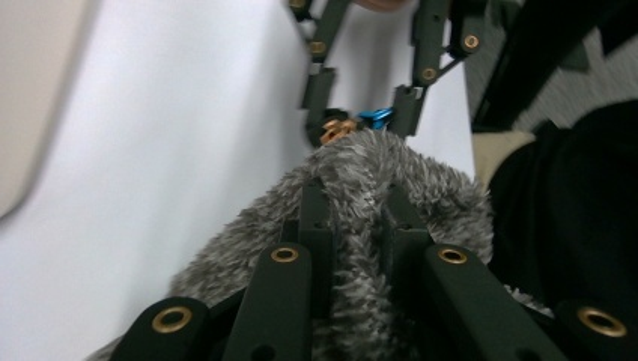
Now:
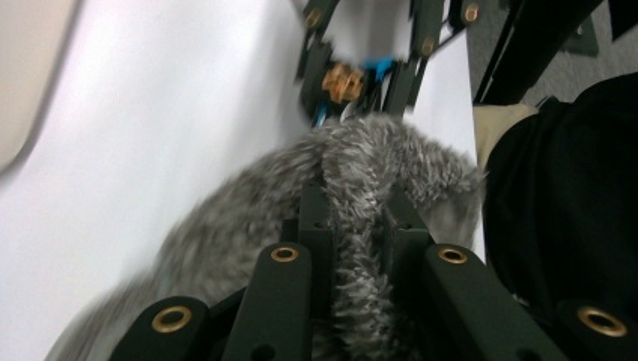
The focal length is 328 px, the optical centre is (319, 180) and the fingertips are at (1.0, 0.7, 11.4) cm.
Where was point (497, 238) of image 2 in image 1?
[501, 271]
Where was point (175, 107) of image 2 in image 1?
[175, 147]
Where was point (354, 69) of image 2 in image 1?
[351, 118]
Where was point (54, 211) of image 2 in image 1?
[55, 259]
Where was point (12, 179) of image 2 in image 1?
[13, 226]
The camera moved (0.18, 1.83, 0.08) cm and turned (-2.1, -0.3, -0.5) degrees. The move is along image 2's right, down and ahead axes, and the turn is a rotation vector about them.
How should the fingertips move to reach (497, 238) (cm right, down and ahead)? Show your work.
Same point in image 1: (501, 271)
Lens distortion: small
Corrected for the turn = (501, 271) rotated by (2.1, 0.3, 0.5) degrees = (501, 260)
Disparity in y = 260 − 238 = 22 px
Pixels from centre = 260 − 180 = 80 px
Depth = (focal length × move down − pixels from centre × move ahead) / disparity = (328 × 1.83 − 80 × 0.08) / 22 = (600.24 − 6.4) / 22 = 593.84 / 22 = 27.0 cm
Right of the camera = (x − centre x) × depth / focal length = (497 − 319) × 27.0 / 328 = 14.7 cm
Down from the camera = (y − centre y) × depth / focal length = (238 − 180) × 27.0 / 328 = 4.8 cm
Offset = (right, down, depth) − fingertips = (14.7, 4.8, 27.0) − (1.0, 0.7, 11.4) = (13.7, 4.1, 15.6) cm
Between the fingers? no
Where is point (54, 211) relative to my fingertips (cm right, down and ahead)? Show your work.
Same point in image 1: (55, 259)
Lens distortion: small
Corrected for the turn = (55, 259) rotated by (2.1, 0.3, 0.5) degrees = (59, 244)
Disparity in y = 244 − 211 = 33 px
Pixels from centre = 244 − 180 = 64 px
Depth = (focal length × move down − pixels from centre × move ahead) / disparity = (328 × 1.83 − 64 × 0.08) / 33 = (600.24 − 5.12) / 33 = 595.12 / 33 = 18.0 cm
Right of the camera ≈ -14.7 cm
Down from the camera ≈ 1.7 cm
Offset = (right, down, depth) − fingertips = (-14.7, 1.7, 18.0) − (1.0, 0.7, 11.4) = (-15.7, 1.0, 6.6) cm
Between the fingers? no
